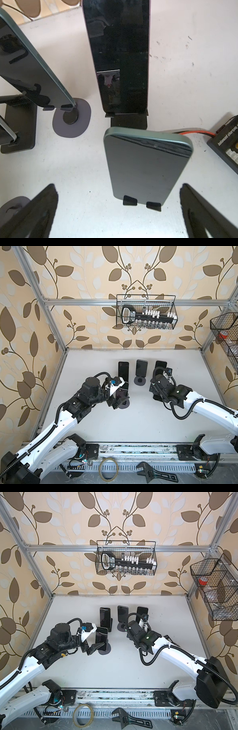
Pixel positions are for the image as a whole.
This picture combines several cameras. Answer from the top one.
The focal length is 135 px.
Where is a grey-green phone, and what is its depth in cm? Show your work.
Position in the image: (145, 164)
Endpoints: (107, 162), (181, 171)
Apparent size = √((181 − 107)² + (171 − 162)²) = 75 px
Physical size ≈ 6.8 cm
Distance from the camera = focal length × physical size ÷ apparent size = 135 × 6.8 ÷ 75 = 12.2 cm
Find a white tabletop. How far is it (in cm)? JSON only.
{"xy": [213, 70], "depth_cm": 27.6}
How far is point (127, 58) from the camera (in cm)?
16.7
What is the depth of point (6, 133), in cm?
22.4
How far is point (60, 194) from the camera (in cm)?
24.2
